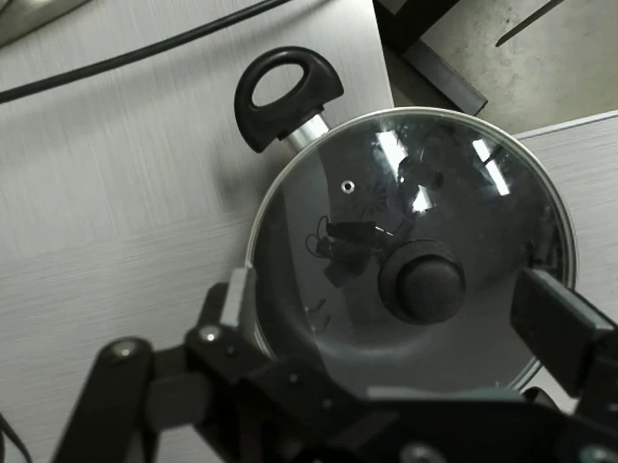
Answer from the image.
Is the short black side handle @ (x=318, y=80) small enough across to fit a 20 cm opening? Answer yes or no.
yes
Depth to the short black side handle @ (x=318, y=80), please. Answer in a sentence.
From where the picture was taken, the short black side handle @ (x=318, y=80) is about 34.9 cm away.
